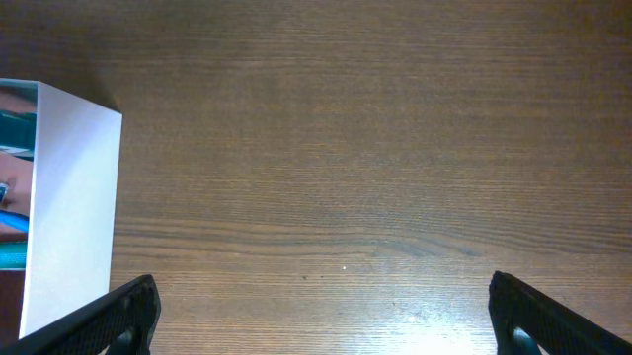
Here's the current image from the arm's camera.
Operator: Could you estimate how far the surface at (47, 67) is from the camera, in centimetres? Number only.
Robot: 30.0
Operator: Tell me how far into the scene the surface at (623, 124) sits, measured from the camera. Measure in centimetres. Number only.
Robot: 30.8
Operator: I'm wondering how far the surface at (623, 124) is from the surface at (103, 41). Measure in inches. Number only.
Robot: 19.9
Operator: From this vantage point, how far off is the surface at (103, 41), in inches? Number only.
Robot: 11.9
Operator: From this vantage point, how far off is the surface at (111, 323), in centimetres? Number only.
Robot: 7.3
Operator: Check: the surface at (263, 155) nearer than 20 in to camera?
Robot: Yes.
